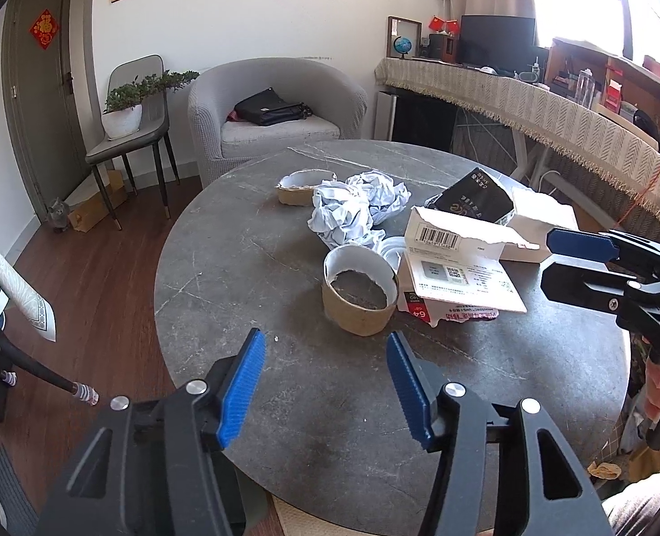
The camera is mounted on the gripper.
[INFO] the point at (123,169) depth value: 1276 mm.
[INFO] the point at (114,191) depth value: 1216 mm.
[INFO] the point at (533,250) depth value: 197 mm.
[INFO] the point at (393,371) depth value: 102 mm.
[INFO] the point at (197,178) depth value: 1462 mm.
[INFO] the point at (537,226) depth value: 162 mm.
[INFO] measured depth of the point at (340,472): 97 mm.
